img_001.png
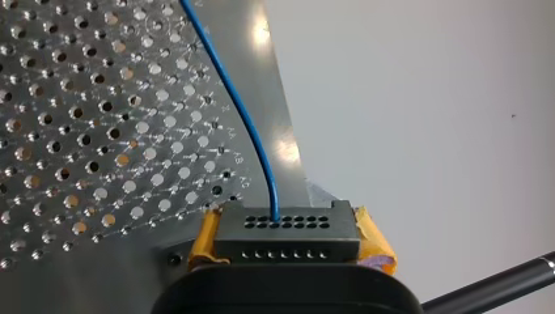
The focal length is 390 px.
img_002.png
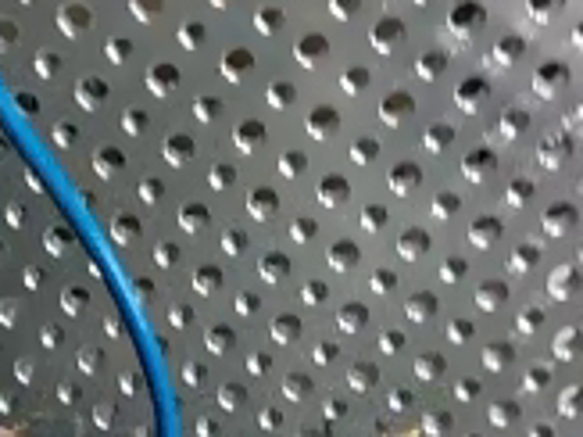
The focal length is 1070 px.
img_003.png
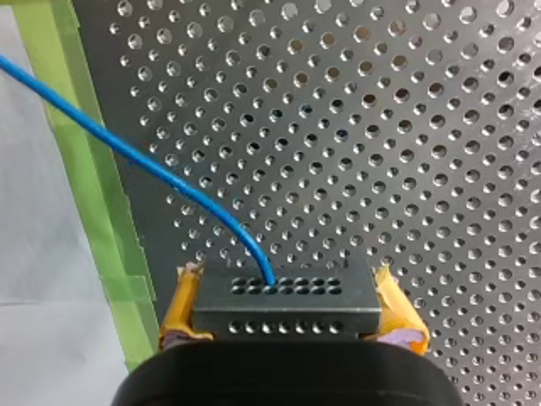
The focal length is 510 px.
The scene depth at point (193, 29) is 12.6 in.
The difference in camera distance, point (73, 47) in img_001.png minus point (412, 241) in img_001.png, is -4.6 in.
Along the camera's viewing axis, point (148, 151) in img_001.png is 11.4 in out.
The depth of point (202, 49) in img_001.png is 11.7 in.
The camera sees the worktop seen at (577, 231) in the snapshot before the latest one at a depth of 12.4 in.
